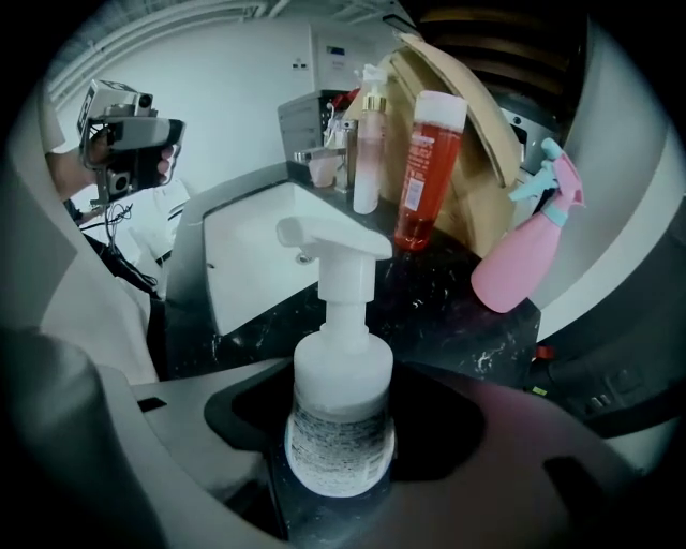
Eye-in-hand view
Does the camera see the point at x=405, y=133 at a greater distance than the point at x=205, y=220? Write 1 for yes and 0 for no.
Answer:
0
Need depth of the point at x=277, y=212 from the camera.
Answer:
Approximately 43.3 centimeters.
Estimate the camera's range to the point at x=243, y=329.
Answer:
Approximately 17.3 centimeters.
Looking at this photo, what's the depth of the point at x=420, y=337?
Answer:
Approximately 16.6 centimeters.
Give the depth of the point at x=473, y=340 relative to the camera.
Answer:
Approximately 15.9 centimeters.
From the point at x=420, y=337, how far is the point at x=277, y=212?
Answer:
Approximately 46.5 centimeters.
